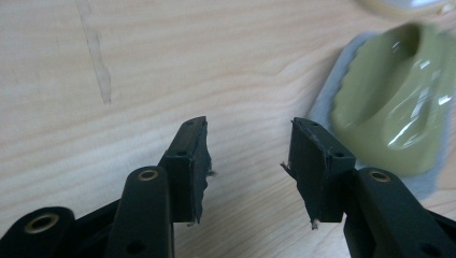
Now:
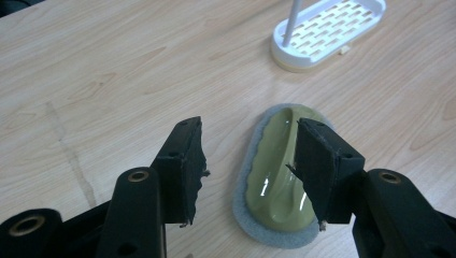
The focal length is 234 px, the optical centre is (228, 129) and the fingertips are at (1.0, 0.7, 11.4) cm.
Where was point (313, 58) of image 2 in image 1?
[415, 0]
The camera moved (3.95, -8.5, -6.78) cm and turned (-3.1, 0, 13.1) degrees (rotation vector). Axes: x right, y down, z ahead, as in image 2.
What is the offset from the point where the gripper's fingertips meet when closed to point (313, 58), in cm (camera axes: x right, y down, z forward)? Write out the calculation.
Match in image 1: (415, 0)
Lens distortion: small
With the camera's turn undone = (415, 0) rotated by (3.1, 0, -13.1) degrees = (385, -58)
Parallax in y = -58 - 58 = -116 px
Pixels from centre = -58 - 129 = -187 px
Depth = (focal length · move down - pixels from centre · move ahead) / parallax = (234 · (-8.5) - (-187) · (-6.78)) / (-116) = (-1989 - 1267.86) / (-116) = -3256.86 / (-116) = 28.1 cm
Right of the camera = (x - centre x) · depth / focal length = (313 - 228) · 28.1 / 234 = 10.2 cm
Down from the camera = (y - centre y) · depth / focal length = (58 - 129) · 28.1 / 234 = -8.5 cm
Offset = (right, down, depth) - fingertips = (10.2, -8.5, 28.1) - (1.0, 0.7, 11.4) = (9.2, -9.2, 16.7) cm
Between the fingers? no
